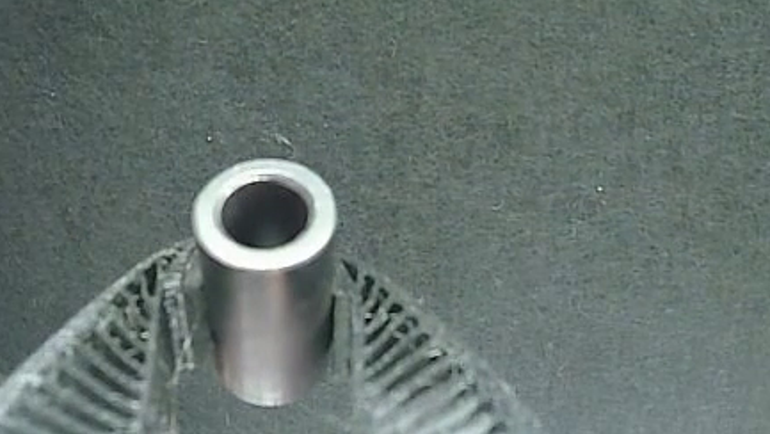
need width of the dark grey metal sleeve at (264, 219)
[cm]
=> ~1.9 cm
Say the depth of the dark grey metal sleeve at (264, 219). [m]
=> ~0.120 m
